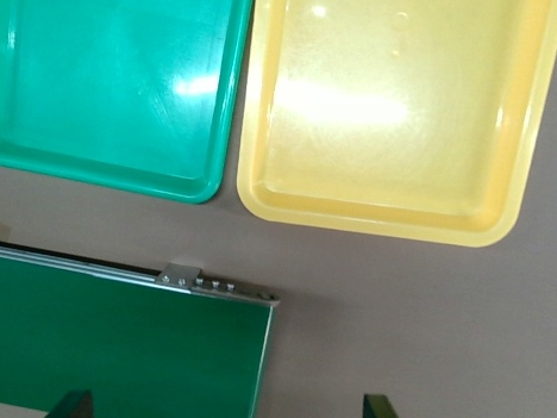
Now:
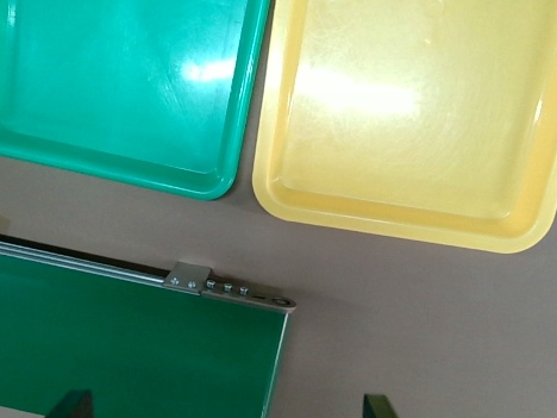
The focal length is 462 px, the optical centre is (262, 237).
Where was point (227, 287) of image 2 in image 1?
[215, 284]
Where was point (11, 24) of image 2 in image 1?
[11, 45]
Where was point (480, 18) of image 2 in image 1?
[442, 30]
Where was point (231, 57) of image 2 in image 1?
[215, 71]
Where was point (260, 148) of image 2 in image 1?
[243, 153]
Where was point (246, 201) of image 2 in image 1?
[232, 204]
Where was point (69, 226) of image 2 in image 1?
[67, 232]
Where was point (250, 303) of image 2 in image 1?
[237, 297]
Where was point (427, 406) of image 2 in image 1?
[410, 397]
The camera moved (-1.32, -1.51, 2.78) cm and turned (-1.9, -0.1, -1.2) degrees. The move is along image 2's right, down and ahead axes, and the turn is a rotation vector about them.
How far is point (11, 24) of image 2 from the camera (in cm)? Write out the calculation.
In image 1: (11, 45)
Lens distortion: small
With the camera's turn undone = (11, 45) rotated by (1.9, 0.1, 1.2) degrees = (13, 22)
Parallax in x = 13 - 11 = 2 px, too small to triangulate
Depth: about 41.5 cm
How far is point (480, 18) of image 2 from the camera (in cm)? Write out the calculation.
In image 1: (442, 30)
Lens distortion: small
With the camera's turn undone = (442, 30) rotated by (1.9, 0.1, 1.2) degrees = (450, 15)
Parallax in x = 450 - 480 = -30 px
Pixels from centre = 450 - 262 = 188 px
Depth = (focal length * move right - pixels from centre * move ahead) / parallax = (462 * (-1.32) - 188 * 2.78) / (-30) = (-609.84 - 522.64) / (-30) = -1132.48 / (-30) = 37.7 cm
